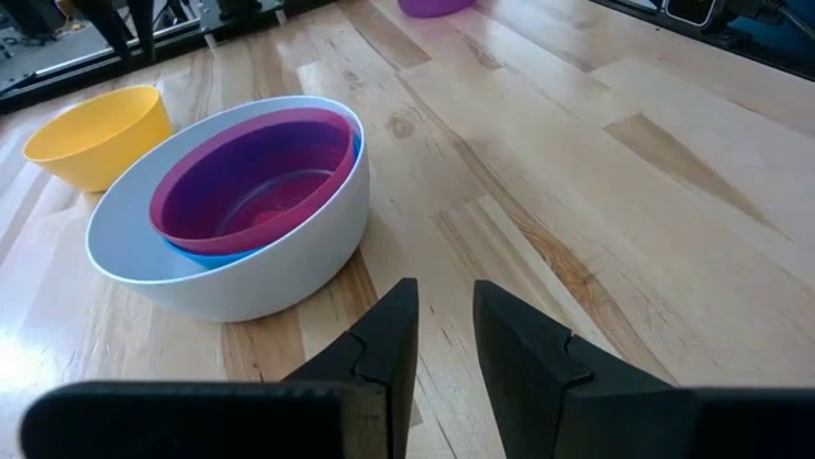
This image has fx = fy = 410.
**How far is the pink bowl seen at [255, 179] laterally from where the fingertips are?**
It comes to 12.0cm to the left.

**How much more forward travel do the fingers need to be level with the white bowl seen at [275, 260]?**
About 7.5cm, forward only.

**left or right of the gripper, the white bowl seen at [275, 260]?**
Left, that's it.

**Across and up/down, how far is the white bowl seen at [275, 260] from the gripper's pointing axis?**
Move the gripper 7.2cm to the left and 2.0cm down.

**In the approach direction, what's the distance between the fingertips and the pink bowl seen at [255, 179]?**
18.7cm ahead.

